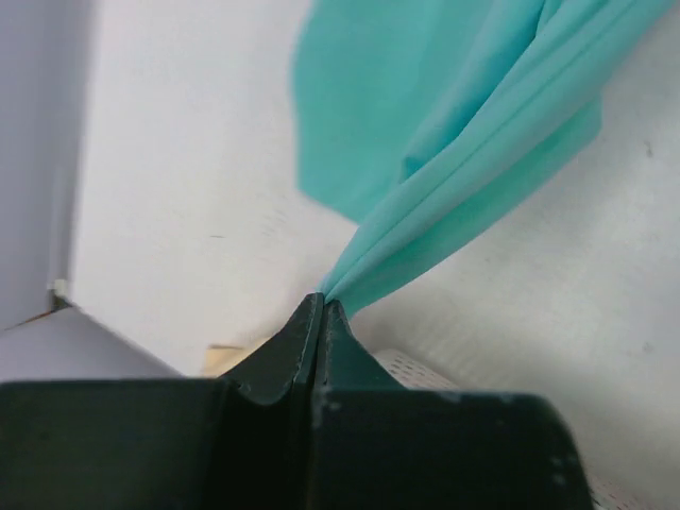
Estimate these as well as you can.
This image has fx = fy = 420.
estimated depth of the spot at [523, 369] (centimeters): 34.7
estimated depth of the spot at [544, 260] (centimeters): 31.7
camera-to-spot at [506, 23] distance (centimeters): 26.5
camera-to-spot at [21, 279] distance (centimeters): 52.4
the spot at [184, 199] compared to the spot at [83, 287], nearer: spot at [184, 199]
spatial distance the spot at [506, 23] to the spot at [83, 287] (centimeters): 54.5
